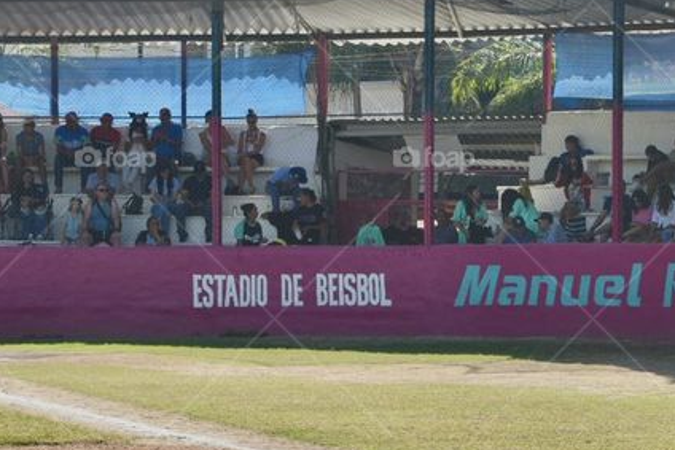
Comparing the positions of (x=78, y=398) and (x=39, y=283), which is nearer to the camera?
(x=78, y=398)

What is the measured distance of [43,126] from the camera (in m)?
36.9

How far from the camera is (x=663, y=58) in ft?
121

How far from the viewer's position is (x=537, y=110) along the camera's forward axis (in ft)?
156

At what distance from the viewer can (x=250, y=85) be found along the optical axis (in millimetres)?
38944

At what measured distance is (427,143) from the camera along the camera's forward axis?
1228 inches

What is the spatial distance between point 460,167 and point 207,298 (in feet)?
17.1

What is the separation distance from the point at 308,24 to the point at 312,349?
403 inches

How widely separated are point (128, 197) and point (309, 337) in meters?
4.86

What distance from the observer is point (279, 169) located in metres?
36.0

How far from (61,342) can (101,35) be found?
31.8 feet

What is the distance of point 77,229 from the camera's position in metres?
33.6

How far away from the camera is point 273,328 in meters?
31.9

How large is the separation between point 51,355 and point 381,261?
668cm

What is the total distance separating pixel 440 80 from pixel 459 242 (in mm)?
24368

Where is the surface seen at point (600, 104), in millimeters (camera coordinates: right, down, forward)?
(5075, -2330, 37694)

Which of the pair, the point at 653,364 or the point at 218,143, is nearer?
the point at 653,364

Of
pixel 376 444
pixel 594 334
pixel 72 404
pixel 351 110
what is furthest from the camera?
pixel 351 110

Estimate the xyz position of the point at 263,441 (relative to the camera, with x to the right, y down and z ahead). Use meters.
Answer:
(-0.58, 1.69, 15.37)

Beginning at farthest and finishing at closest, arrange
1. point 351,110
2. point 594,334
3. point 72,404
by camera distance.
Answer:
point 351,110
point 594,334
point 72,404

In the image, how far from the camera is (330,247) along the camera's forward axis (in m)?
31.7

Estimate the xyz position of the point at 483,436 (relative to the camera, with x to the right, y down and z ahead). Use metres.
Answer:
(1.16, 1.68, 15.63)

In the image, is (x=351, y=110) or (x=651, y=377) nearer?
(x=651, y=377)
